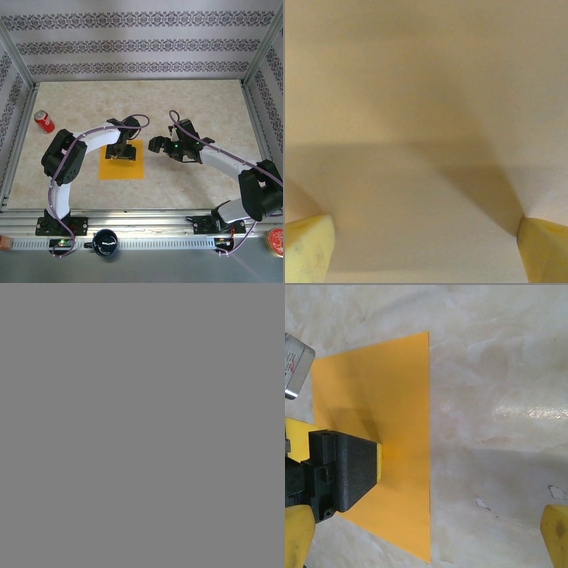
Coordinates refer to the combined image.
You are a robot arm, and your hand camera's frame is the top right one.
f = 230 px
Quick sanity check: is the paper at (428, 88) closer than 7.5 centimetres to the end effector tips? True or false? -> true
